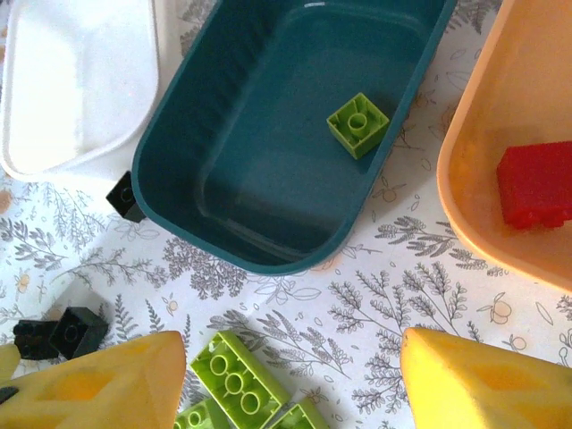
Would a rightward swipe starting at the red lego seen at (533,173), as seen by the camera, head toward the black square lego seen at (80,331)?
no

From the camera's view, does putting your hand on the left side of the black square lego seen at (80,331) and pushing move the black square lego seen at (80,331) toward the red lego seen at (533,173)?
yes

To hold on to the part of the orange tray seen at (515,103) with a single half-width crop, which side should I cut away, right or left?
left

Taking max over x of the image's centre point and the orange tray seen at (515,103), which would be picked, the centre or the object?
the object

